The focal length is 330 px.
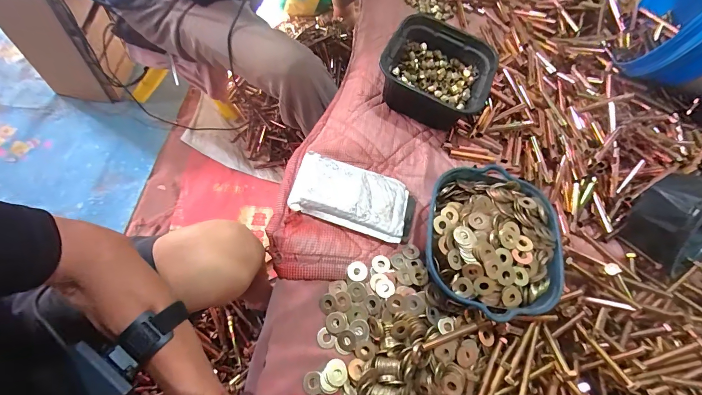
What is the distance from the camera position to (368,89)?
57.2 cm

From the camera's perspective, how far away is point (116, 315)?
1.023 ft

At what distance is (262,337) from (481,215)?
12.63 inches

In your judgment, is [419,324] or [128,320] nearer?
[128,320]

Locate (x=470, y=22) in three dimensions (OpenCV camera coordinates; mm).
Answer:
(262, -382, 719)

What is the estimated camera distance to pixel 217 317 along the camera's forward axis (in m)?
0.772

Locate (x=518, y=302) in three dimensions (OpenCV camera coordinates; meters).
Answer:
(0.208, 0.130, 0.408)

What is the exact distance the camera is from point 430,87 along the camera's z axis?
0.555 m

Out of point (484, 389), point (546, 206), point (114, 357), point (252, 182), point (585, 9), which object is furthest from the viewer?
point (252, 182)

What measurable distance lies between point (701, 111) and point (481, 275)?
654mm

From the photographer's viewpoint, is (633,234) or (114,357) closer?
(114,357)

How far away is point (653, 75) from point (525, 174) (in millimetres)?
290

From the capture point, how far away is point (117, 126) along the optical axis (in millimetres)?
953

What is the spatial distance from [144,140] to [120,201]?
0.618 ft

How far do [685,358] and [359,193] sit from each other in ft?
1.506

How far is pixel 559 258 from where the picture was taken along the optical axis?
17.31 inches

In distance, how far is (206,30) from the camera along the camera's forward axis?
66.3 centimetres

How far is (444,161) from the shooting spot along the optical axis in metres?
0.544

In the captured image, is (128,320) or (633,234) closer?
(128,320)

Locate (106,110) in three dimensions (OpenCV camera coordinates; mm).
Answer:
(-714, -256, 963)

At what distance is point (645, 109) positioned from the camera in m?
0.590

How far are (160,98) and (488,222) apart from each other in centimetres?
104.5

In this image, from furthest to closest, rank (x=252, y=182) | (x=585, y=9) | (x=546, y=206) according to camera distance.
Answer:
(x=252, y=182) > (x=585, y=9) > (x=546, y=206)
